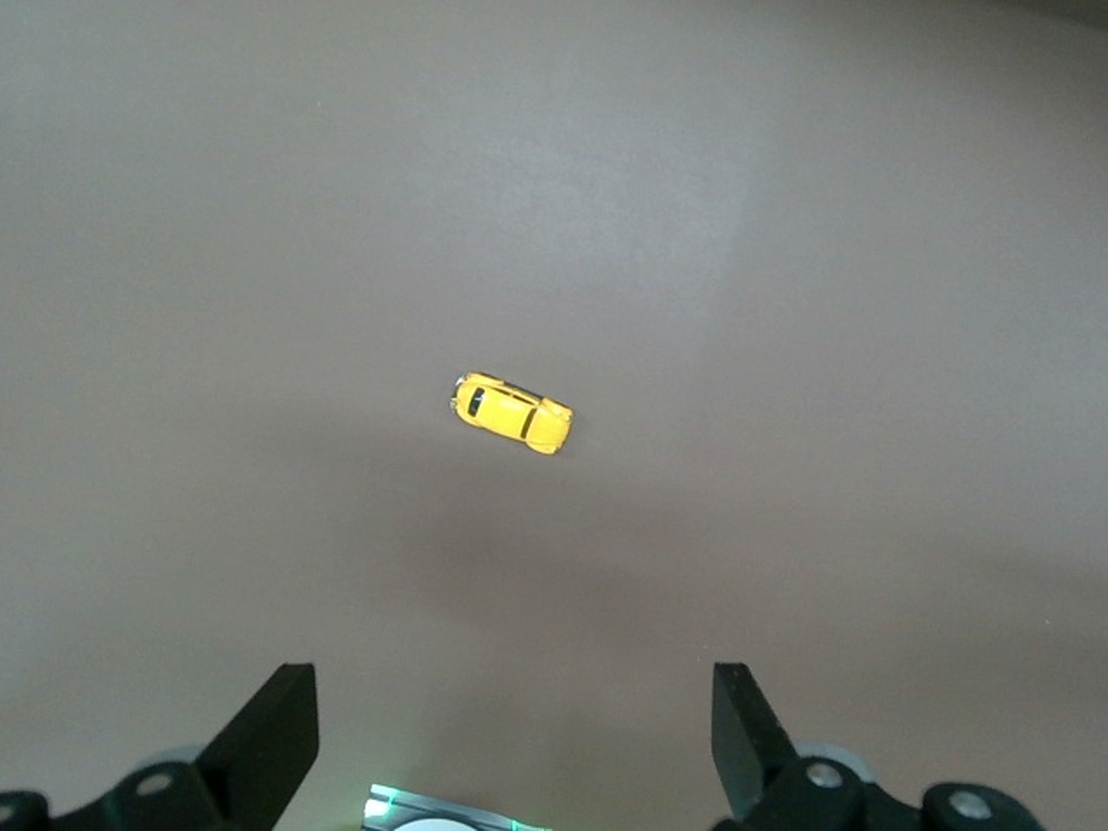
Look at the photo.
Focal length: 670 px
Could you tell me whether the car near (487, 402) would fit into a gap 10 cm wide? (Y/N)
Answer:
Y
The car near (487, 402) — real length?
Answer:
10.7 cm
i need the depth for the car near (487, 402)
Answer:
58.9 cm
